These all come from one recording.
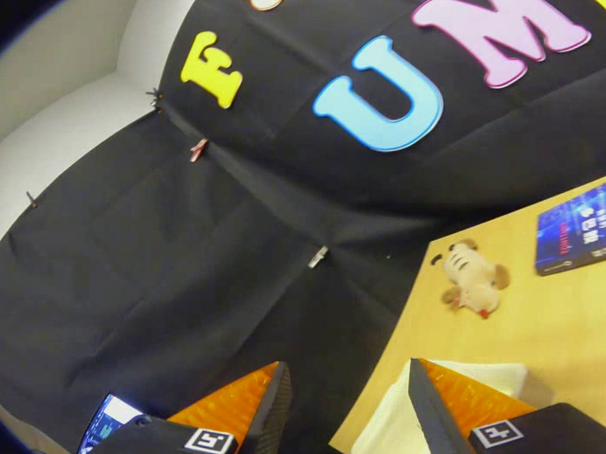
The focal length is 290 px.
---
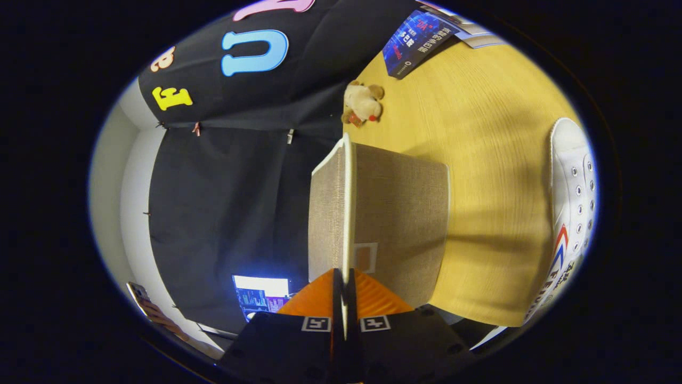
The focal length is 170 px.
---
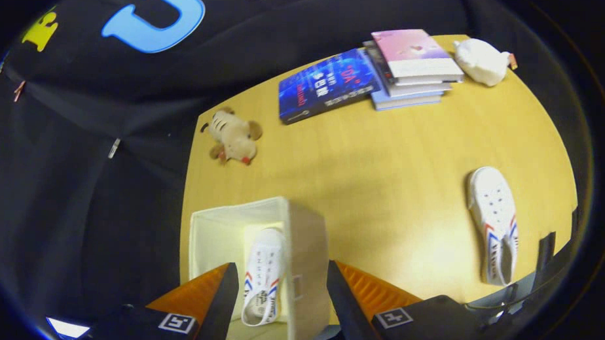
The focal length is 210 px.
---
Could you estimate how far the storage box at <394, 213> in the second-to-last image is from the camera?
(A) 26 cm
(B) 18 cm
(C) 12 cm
B
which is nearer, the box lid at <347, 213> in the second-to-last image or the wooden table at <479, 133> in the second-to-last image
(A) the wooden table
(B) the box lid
B
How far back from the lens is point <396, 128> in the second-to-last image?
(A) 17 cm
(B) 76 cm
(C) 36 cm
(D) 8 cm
C
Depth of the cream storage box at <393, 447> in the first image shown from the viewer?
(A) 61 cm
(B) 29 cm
B
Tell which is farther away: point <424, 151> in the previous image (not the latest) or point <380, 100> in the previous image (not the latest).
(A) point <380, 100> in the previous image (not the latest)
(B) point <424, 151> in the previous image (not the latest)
A
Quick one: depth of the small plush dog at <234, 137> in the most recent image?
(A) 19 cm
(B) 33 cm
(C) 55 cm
C
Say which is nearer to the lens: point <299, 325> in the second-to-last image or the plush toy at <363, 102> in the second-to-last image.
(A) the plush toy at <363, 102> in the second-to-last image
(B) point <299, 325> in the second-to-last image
B
